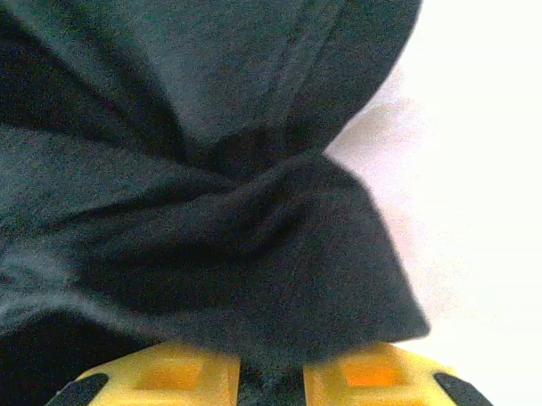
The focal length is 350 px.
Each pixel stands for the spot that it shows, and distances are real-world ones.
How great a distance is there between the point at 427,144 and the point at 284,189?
4.9 centimetres

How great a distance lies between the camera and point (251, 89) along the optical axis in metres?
0.103

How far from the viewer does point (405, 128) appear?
11.2cm

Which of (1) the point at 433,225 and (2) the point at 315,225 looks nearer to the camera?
(2) the point at 315,225

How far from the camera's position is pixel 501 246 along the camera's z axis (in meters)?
0.105

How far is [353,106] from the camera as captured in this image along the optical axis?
0.364 ft

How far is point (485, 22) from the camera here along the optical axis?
0.105 metres

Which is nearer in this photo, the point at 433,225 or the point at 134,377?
the point at 134,377

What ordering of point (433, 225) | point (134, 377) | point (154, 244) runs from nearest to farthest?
point (134, 377) → point (154, 244) → point (433, 225)

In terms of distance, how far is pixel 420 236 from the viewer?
4.39 inches

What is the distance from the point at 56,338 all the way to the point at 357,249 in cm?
8.8

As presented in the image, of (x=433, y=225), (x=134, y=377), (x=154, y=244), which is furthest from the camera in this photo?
(x=433, y=225)

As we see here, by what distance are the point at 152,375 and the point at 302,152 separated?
0.072 metres

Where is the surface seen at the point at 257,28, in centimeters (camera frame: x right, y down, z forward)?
(-0.4, -5.1, 10.2)

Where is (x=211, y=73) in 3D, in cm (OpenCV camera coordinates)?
(-1.7, -3.7, 10.0)

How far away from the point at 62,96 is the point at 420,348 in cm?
13.5

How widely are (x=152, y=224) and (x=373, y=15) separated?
0.091 meters

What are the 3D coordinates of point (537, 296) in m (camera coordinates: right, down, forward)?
(0.078, 0.027, 0.102)

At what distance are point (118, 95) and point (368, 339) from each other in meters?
0.093

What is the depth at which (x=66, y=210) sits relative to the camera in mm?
93

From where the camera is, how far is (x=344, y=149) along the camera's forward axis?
4.66 inches

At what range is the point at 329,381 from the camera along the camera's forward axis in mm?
62

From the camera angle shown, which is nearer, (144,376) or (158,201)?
(144,376)
